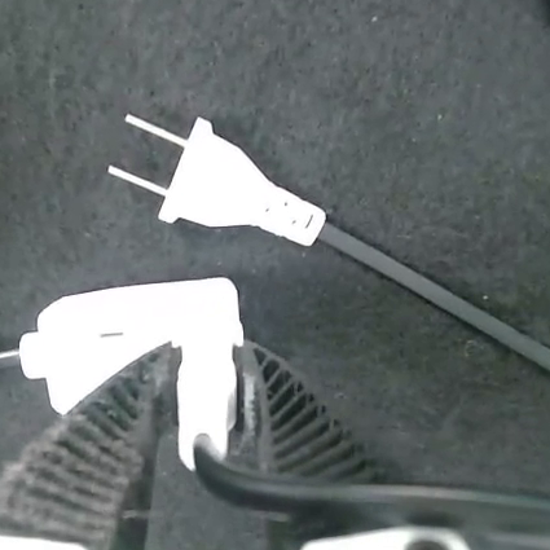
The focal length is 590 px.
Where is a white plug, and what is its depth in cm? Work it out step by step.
Location: (218, 189)
Edges: (188, 220), (241, 152)
Apparent size = √((241 − 188)² + (220 − 152)²) = 86 px
True size ≈ 2.1 cm
Distance from the camera = focal length × true size / apparent size = 590 × 2.1 / 86 = 14.4 cm
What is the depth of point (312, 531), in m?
0.084
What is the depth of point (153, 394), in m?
0.112
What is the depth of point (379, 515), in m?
0.082
